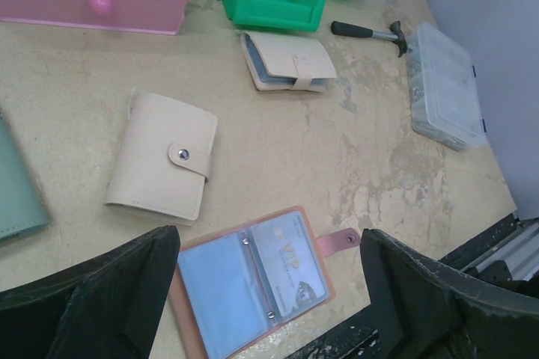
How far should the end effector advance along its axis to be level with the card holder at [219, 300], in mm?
Around 28 millimetres.

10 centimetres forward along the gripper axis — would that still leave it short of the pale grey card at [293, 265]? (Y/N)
N.

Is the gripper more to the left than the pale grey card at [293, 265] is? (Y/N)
Y.

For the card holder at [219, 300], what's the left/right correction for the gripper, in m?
0.050 metres to the left.

